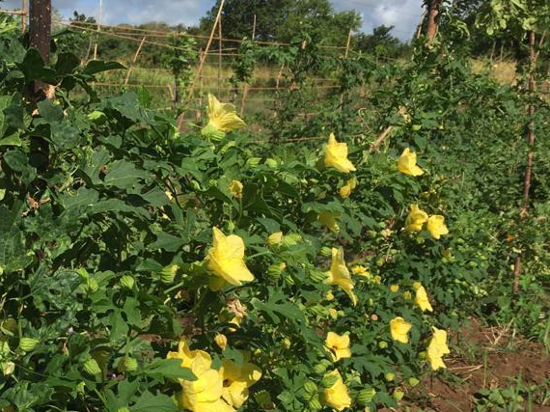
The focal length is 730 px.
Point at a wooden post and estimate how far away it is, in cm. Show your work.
Position in the image: (530, 148)
Edge pixels: (515, 294), (534, 31)
Span in the image = √((534 − 515)² + (294 − 31)²) = 264 px
Physical span ≈ 128.5 cm
Depth = focal length × physical span ÷ span in the image = 730 × 128.5 ÷ 264 = 355.3 cm
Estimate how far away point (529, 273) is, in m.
3.638
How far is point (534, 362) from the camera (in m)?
3.277
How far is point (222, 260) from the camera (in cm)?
147.0
